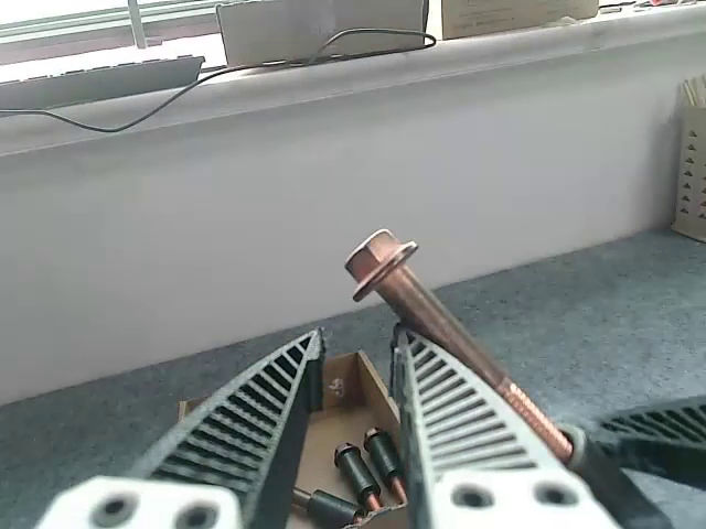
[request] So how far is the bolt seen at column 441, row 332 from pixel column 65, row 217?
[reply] Roughly 17 inches
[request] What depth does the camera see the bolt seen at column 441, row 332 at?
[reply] Roughly 5 inches
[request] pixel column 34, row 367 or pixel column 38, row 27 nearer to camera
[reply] Pixel column 34, row 367
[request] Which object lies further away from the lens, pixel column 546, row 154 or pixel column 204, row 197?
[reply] Pixel column 546, row 154
